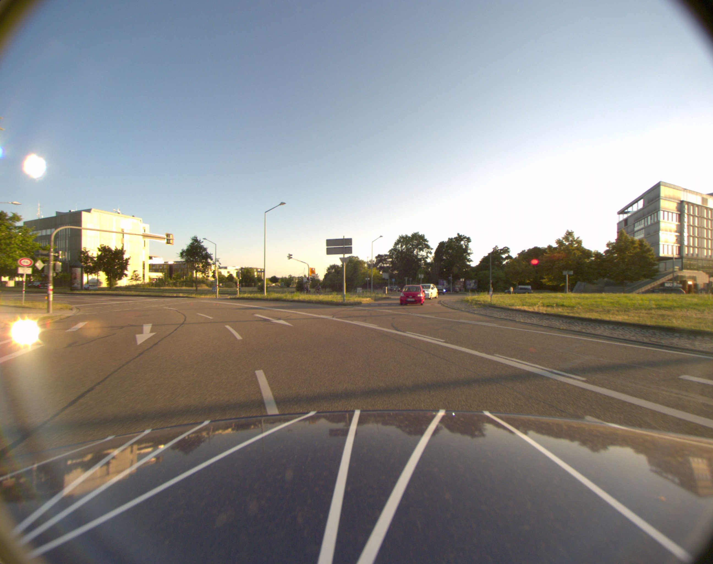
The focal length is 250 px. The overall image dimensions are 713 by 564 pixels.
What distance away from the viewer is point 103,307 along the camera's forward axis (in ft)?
64.8

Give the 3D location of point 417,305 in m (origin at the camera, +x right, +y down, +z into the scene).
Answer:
(4.32, 1.47, 18.06)

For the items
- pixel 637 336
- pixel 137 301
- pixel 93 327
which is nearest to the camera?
pixel 637 336

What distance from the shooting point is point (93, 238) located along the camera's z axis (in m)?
79.6

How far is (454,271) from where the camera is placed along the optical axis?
211 ft

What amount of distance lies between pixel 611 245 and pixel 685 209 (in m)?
46.7

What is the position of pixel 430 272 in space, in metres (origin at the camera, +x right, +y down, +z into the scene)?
(21.90, -3.62, 75.38)

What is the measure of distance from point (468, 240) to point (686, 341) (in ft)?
210

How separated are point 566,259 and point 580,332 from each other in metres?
56.9

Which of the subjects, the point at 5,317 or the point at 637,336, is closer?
the point at 637,336

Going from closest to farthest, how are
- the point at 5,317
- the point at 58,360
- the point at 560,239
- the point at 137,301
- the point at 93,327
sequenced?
1. the point at 58,360
2. the point at 93,327
3. the point at 5,317
4. the point at 137,301
5. the point at 560,239

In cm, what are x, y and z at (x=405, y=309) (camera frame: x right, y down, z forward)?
(288, 149, 1498)

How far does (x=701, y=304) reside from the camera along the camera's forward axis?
12901mm

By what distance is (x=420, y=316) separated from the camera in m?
11.9

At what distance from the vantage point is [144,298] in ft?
93.2

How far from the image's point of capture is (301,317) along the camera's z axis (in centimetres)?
1250

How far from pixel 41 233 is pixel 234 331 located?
29707 mm

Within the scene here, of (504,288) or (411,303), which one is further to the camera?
(504,288)

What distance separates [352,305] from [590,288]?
264 ft

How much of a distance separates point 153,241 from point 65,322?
32.1 ft

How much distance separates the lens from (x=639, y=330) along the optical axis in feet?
24.7

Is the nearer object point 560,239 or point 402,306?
point 402,306

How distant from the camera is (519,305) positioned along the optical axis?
14.2 meters
